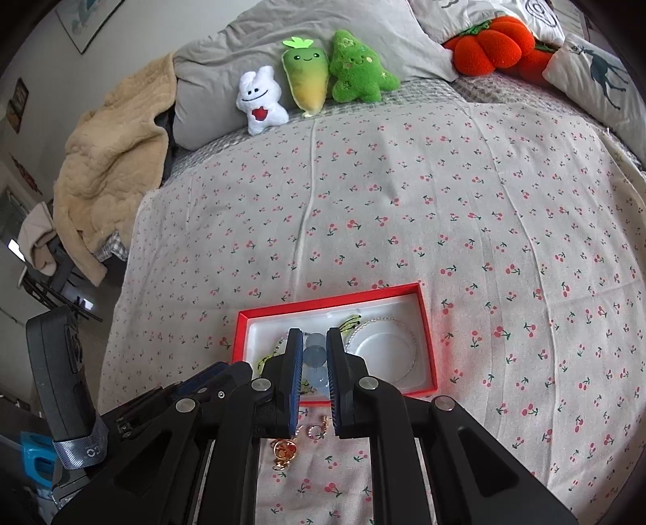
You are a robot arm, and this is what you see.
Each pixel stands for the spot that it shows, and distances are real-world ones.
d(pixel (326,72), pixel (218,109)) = 14.0 inches.
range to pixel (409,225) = 11.1 inches.
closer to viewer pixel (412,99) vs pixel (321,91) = Pixel (412,99).
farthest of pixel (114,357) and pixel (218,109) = Pixel (218,109).
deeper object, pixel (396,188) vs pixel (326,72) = Pixel (326,72).
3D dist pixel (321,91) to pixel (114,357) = 31.7 inches.
